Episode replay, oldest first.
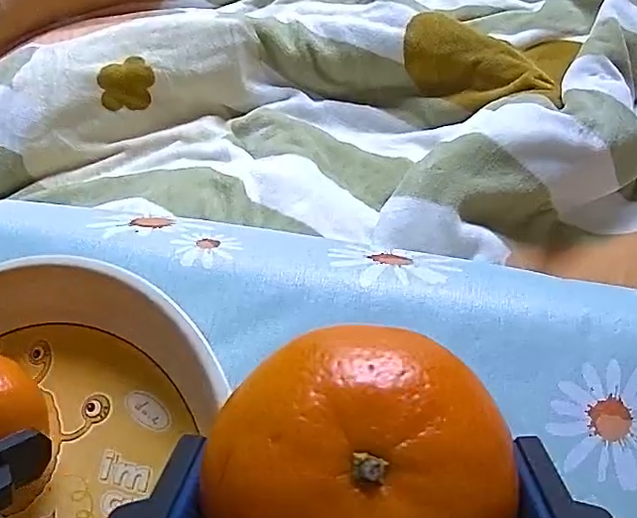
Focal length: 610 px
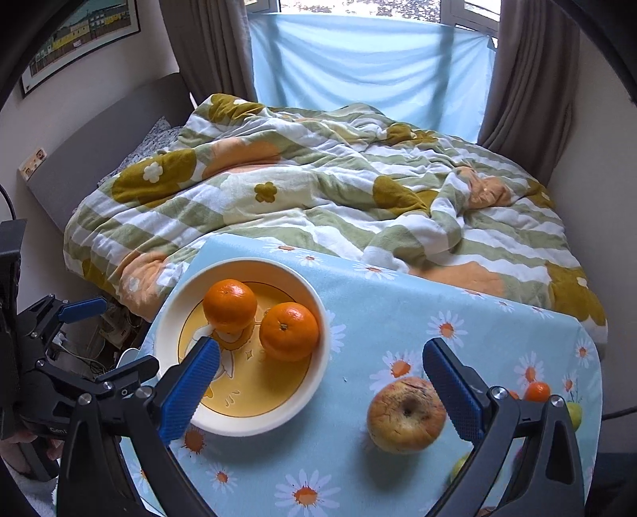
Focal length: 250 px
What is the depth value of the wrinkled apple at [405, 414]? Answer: Somewhere near 17.1 cm.
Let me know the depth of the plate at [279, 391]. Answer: Close to 22.5 cm.
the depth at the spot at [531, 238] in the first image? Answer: About 46.0 cm.
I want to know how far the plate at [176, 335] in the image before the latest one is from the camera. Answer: Around 22.4 cm.
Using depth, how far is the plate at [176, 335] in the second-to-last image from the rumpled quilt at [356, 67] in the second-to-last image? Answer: It comes to 45.7 cm.
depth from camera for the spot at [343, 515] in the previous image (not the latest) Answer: 8.7 cm, roughly.
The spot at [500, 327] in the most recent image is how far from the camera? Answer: Looks like 25.2 cm.
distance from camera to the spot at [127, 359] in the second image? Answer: Looks like 21.9 cm.
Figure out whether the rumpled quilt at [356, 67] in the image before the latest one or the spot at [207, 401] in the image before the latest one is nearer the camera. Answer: Looks like the spot at [207, 401] in the image before the latest one.
